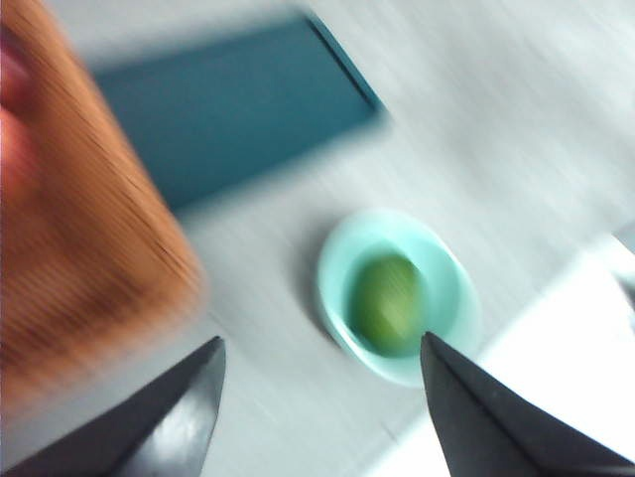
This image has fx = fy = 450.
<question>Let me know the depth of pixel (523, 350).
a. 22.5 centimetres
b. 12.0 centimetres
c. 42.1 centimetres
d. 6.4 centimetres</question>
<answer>c</answer>
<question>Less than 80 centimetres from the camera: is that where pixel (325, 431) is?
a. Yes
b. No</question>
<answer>a</answer>
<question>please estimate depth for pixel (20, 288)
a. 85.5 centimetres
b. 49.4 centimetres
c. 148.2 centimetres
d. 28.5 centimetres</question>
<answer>d</answer>
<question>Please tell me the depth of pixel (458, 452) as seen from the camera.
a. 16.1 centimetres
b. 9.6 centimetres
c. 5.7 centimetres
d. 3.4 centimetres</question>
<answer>b</answer>
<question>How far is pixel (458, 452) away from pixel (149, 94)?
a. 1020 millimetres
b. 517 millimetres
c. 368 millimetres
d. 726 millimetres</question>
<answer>c</answer>
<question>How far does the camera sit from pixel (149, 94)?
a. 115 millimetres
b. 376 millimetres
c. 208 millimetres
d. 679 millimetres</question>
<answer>b</answer>
